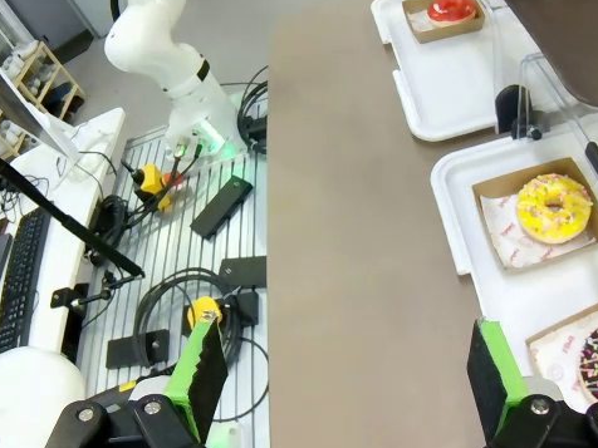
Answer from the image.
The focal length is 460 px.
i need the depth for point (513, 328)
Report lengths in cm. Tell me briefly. Point (513, 328) lies at roughly 45.8 cm from the camera.
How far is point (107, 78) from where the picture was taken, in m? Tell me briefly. The estimated depth of point (107, 78) from the camera is 3.507 m.
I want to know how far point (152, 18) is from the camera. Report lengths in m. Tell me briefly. From where the picture was taken, point (152, 18) is about 0.787 m away.
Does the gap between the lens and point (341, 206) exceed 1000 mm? no
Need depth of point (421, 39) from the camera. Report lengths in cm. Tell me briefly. Measured from the camera, point (421, 39) is 76.9 cm away.
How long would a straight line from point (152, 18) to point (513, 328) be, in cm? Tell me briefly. A straight line from point (152, 18) to point (513, 328) would be 80.2 cm long.
